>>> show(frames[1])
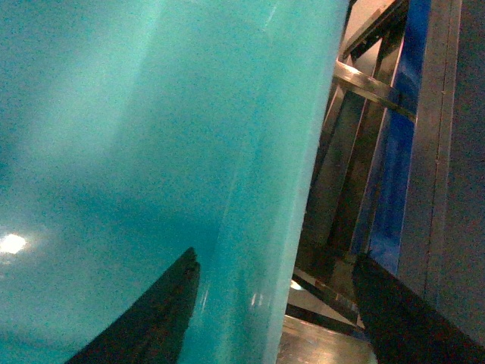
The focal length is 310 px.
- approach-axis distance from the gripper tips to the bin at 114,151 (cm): 7.1
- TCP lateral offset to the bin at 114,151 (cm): left by 8.1
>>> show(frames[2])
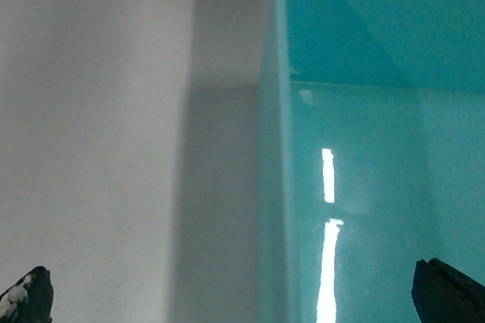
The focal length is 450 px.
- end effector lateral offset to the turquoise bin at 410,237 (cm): right by 10.3
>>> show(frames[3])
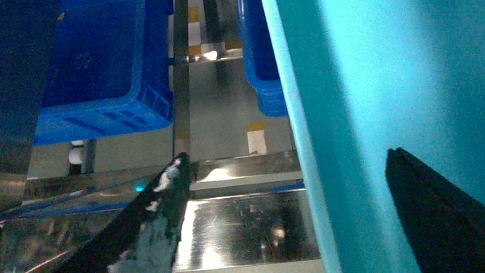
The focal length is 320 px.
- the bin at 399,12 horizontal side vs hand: right
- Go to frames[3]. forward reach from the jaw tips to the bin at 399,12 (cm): 11.7
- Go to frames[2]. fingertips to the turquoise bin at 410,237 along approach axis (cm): 10.8
